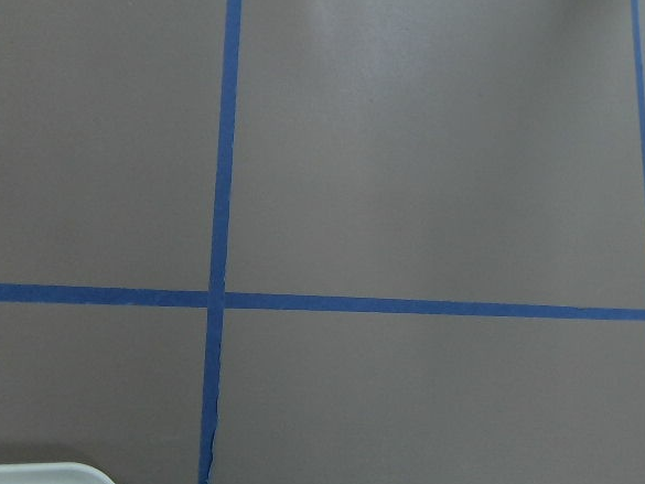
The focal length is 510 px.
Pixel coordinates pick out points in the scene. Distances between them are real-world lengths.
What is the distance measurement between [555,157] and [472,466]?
0.262m

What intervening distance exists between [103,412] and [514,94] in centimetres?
38.7

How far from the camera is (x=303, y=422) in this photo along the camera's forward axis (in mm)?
331

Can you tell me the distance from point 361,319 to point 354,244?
5.2 cm

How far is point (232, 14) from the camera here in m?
0.346

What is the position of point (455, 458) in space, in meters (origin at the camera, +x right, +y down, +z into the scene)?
(0.096, 0.155, 0.369)

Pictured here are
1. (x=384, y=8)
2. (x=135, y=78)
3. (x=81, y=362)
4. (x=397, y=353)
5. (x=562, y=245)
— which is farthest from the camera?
(x=562, y=245)

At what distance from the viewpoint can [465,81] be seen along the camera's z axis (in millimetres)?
414

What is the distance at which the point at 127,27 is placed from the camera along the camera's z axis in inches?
12.56

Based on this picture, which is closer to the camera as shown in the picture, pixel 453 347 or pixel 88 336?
pixel 88 336

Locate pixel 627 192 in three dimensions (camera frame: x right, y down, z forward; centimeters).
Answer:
(27.9, -4.5, 46.8)

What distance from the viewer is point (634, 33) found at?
0.498 m

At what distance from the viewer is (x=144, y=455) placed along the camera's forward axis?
29.4 cm

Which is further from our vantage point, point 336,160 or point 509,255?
point 509,255

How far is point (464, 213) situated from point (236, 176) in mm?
179

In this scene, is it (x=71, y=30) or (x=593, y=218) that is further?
(x=593, y=218)

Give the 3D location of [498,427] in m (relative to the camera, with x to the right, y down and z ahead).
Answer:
(0.133, 0.139, 0.386)

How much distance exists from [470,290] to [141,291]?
0.775ft

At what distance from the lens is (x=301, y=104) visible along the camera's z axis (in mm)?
357

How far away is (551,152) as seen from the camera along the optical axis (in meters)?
0.439

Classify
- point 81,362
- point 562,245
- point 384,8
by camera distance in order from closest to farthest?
point 81,362 < point 384,8 < point 562,245

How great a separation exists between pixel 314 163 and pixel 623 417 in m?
0.339

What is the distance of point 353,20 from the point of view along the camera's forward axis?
1.249 ft
